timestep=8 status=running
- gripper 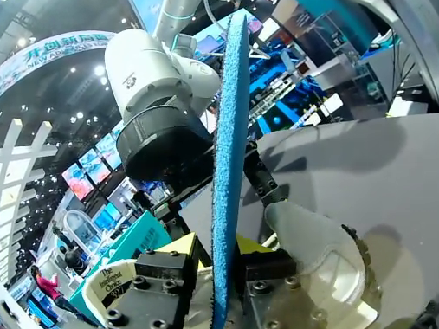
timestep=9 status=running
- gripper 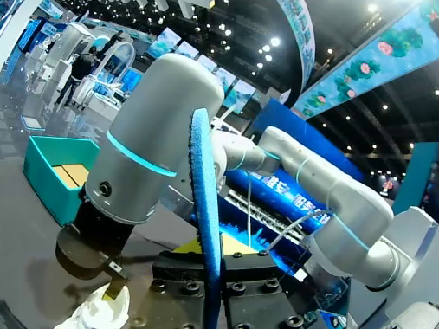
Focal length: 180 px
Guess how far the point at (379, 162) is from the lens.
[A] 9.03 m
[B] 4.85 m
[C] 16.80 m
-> B
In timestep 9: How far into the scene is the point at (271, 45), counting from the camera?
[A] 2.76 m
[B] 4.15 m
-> B
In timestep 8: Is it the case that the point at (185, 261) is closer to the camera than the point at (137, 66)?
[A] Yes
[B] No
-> A
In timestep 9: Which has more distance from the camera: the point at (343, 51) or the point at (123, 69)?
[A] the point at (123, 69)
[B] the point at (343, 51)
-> A
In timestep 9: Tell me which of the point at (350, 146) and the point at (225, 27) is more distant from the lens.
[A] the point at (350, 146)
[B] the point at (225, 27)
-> A
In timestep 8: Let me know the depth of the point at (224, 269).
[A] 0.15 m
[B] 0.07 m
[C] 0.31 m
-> B
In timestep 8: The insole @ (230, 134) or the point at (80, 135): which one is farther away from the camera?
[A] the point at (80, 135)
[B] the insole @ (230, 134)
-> A
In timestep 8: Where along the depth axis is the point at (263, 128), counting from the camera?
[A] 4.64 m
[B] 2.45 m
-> B
